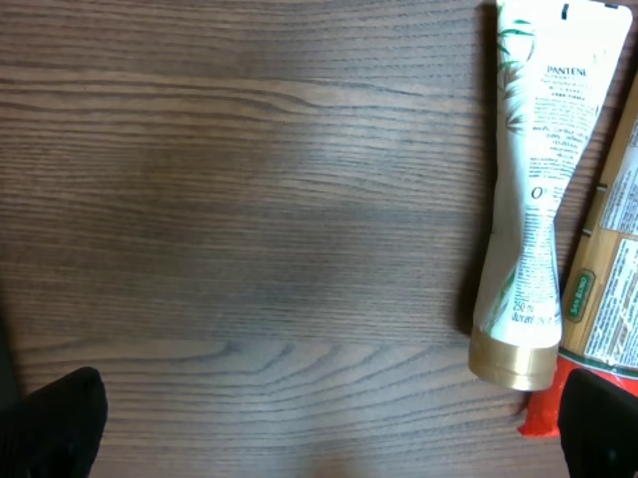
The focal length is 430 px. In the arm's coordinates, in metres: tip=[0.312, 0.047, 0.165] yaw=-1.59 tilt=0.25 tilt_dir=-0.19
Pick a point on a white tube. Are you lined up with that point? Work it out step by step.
White tube: pixel (561, 37)
Going straight down, the gripper lands at: (312, 234)
Gap right in the picture ~ 0.129 m
Gap up in the picture ~ 0.110 m
Picture right, in the arm's axes = (cos(yaw), sin(yaw)) = (cos(-1.59), sin(-1.59)) = (-0.019, -1.000)
Picture up, in the arm's axes = (-sin(yaw), cos(yaw)) = (1.000, -0.019)
Move = gap right * picture right + gap up * picture up = 0.129 * (-0.019, -1.000) + 0.110 * (1.000, -0.019) = (0.108, -0.131) m
Goal = tip + move = (0.312, 0.047) + (0.108, -0.131) = (0.420, -0.084) m
Length of the move = sqrt(0.108**2 + (-0.131)**2) = 0.170 m
Lined up (within 0.02 m)? 0.170 >= 0.02, so no
